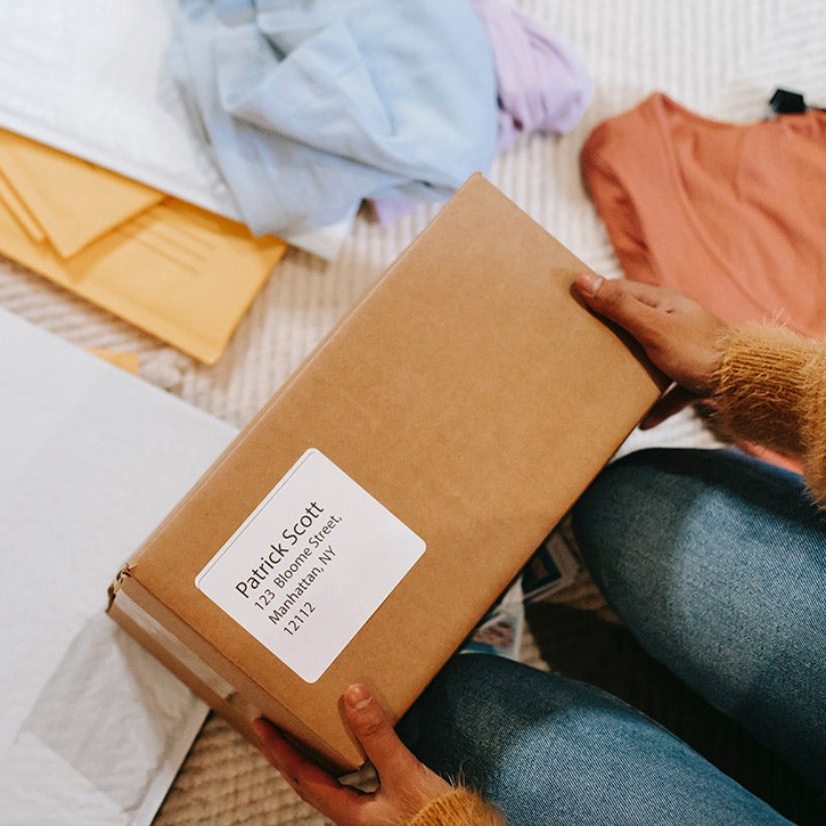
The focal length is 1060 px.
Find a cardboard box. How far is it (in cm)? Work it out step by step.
Position in the image: (389, 483)
Opposite edges: (203, 697), (580, 263)
Span in pixels = sqrt((580 - 203)**2 + (697 - 263)**2) = 575 px
Actual span ~ 28.7 cm
Depth = focal length * actual span / span in pixels = 1060 * 28.7 / 575 = 52.9 cm
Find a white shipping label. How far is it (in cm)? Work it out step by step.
Position in the image: (311, 566)
Opposite edges: (255, 636), (369, 493)
Span in pixels = sqrt((369 - 255)**2 + (636 - 493)**2) = 183 px
Actual span ~ 8.8 cm
Depth = focal length * actual span / span in pixels = 1060 * 8.8 / 183 = 51.0 cm
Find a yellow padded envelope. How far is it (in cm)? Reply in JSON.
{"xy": [43, 209], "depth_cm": 79.0}
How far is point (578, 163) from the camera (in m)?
0.884
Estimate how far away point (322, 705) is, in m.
0.508
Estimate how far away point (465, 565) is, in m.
0.527
